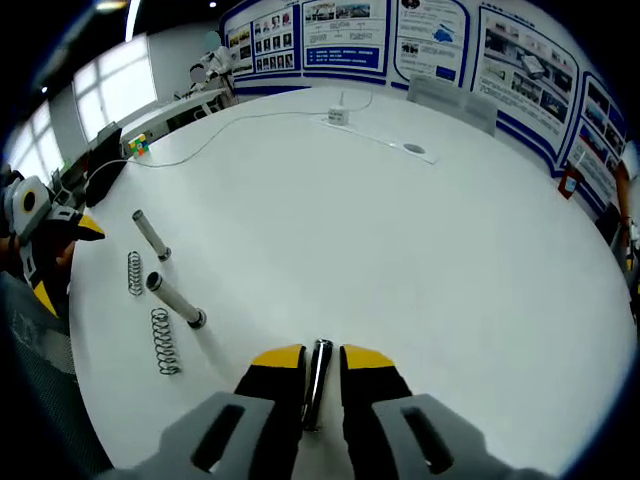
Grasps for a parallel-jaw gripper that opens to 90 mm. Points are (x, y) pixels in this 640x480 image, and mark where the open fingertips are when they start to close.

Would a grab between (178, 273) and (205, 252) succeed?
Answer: No

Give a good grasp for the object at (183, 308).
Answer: [[165, 315], [192, 292]]

